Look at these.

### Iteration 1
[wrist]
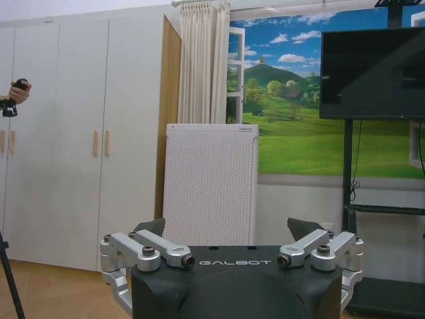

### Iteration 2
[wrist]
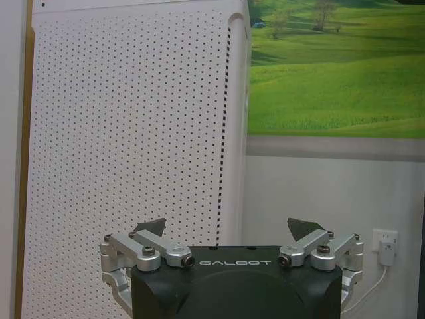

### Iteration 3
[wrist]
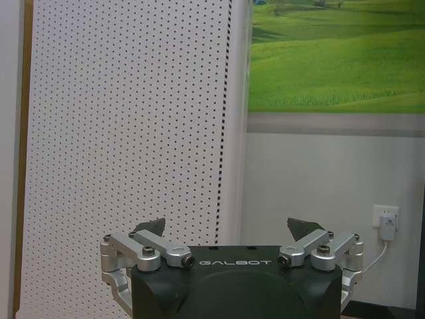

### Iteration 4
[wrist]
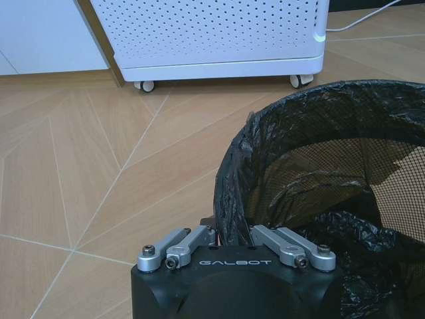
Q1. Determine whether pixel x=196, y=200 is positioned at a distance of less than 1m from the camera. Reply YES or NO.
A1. YES

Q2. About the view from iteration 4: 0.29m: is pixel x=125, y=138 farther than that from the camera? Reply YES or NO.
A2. YES

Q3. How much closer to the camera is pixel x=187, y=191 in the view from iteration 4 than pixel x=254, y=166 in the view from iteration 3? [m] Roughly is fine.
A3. 0.5m

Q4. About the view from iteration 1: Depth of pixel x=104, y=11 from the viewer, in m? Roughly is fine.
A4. 2.3m

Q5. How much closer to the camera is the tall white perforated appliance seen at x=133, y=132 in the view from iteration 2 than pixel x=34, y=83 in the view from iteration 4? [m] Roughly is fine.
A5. 0.3m

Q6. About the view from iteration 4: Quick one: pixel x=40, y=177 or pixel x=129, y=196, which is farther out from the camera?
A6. pixel x=40, y=177

